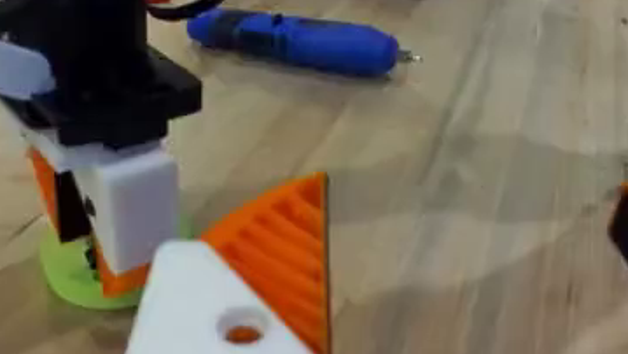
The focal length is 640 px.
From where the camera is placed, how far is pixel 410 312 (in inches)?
14.72

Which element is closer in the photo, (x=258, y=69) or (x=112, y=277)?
(x=112, y=277)

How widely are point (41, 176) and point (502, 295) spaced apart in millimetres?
274

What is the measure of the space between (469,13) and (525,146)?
28.3 cm

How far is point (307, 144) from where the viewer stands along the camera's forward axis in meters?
0.510

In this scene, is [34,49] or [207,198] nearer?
[34,49]

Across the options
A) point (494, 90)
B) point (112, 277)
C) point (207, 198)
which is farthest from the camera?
point (494, 90)

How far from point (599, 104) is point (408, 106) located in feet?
0.609

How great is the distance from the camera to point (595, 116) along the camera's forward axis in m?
0.576

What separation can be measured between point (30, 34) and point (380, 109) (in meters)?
0.355

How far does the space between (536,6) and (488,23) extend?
95 millimetres

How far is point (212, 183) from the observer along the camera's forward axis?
1.517ft

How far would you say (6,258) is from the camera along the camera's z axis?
390mm

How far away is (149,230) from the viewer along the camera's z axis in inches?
11.99

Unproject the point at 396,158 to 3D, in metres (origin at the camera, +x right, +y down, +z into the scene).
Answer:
(0.065, -0.015, 0.501)

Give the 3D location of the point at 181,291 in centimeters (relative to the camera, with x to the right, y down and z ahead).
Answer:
(-2.9, 2.5, 14.1)

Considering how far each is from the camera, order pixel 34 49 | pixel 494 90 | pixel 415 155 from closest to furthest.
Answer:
1. pixel 34 49
2. pixel 415 155
3. pixel 494 90

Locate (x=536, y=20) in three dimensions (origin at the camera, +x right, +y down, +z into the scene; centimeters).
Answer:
(26.2, -18.5, 74.7)

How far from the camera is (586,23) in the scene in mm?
752

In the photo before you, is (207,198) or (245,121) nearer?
(207,198)

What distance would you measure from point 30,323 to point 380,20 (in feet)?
1.651

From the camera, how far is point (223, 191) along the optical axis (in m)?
0.454

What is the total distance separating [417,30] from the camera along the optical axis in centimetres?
70.2
